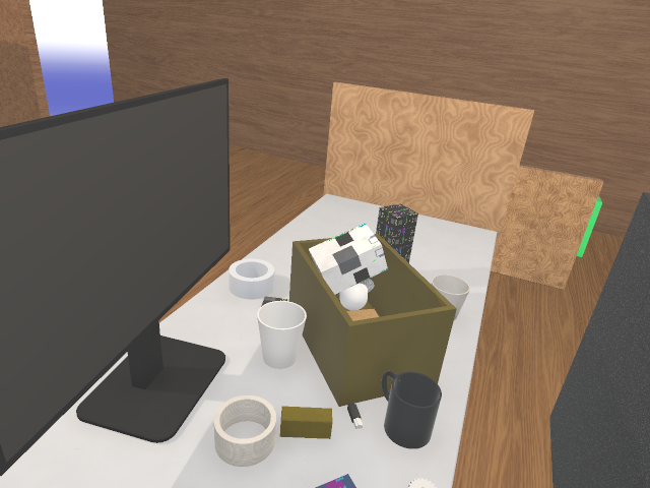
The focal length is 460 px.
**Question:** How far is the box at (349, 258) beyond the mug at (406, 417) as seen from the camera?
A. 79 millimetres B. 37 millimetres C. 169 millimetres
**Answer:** C

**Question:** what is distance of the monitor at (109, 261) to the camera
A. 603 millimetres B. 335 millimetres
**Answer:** A

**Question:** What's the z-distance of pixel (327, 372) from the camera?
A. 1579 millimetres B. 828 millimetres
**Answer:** B

